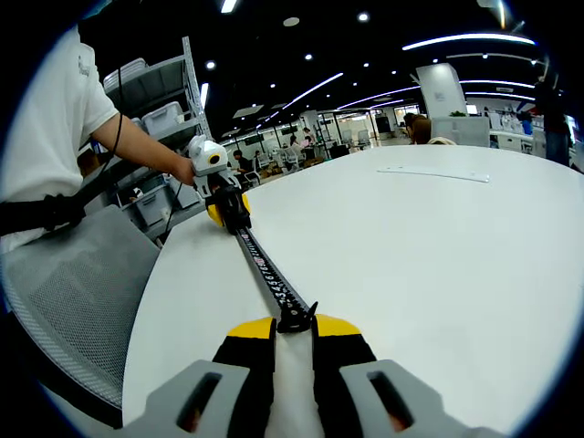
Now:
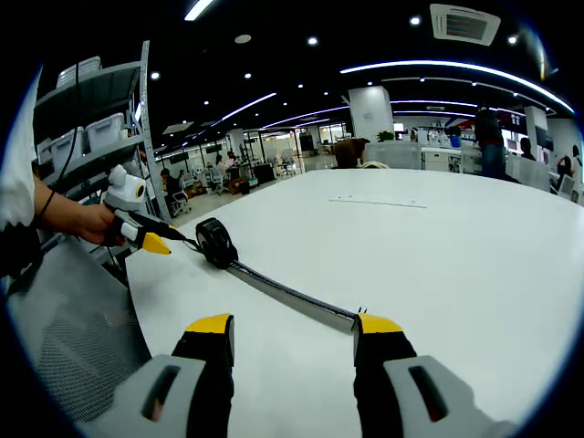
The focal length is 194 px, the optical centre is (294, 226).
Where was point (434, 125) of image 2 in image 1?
[506, 109]
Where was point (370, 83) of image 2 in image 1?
[435, 60]
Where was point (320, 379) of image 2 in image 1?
hidden
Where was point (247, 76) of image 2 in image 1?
[308, 57]
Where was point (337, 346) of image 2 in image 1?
hidden
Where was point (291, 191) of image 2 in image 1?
[347, 164]
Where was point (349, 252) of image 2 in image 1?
[365, 226]
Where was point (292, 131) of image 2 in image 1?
[367, 113]
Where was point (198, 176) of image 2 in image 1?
[274, 156]
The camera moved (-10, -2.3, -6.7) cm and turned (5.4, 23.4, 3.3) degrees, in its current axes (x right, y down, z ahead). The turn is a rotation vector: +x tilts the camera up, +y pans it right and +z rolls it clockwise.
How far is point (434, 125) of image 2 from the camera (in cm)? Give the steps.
In image 1: (506, 109)
Lens distortion: too large to triangulate
Depth by eye ≈ 454.1 cm
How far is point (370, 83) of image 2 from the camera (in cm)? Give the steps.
In image 1: (435, 60)
Lens distortion: too large to triangulate
Depth by eye ≈ 391.1 cm
